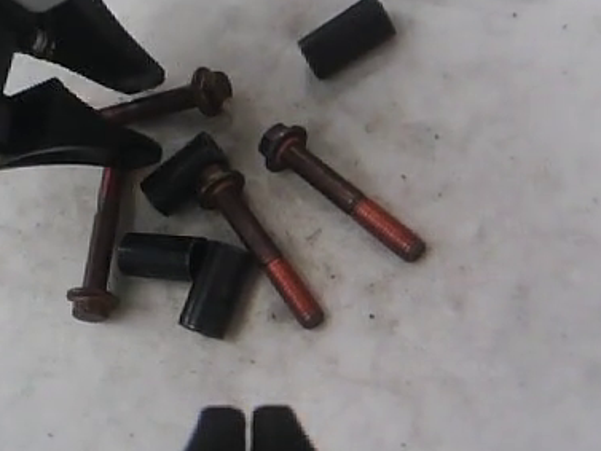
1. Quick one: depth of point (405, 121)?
Somewhere near 11.5 in.
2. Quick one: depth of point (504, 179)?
Somewhere near 10.7 in.
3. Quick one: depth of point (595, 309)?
Somewhere near 9.7 in.
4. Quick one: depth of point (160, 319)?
Somewhere near 11.8 in.
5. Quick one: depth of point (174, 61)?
Somewhere near 13.5 in.
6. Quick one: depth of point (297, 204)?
Somewhere near 11.7 in.
